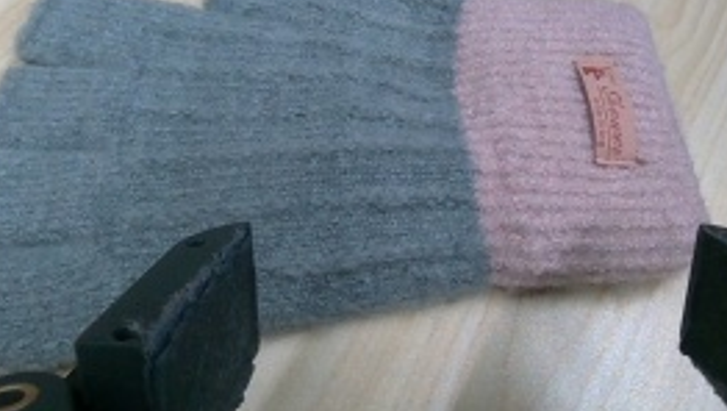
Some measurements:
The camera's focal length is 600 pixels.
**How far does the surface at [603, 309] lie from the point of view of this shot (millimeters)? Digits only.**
135

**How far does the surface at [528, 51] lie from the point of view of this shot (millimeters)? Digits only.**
165

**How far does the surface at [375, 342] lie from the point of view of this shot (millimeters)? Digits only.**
127

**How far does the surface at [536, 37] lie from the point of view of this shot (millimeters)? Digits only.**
167

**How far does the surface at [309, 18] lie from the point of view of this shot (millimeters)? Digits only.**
169

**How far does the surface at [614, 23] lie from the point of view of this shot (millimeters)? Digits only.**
170

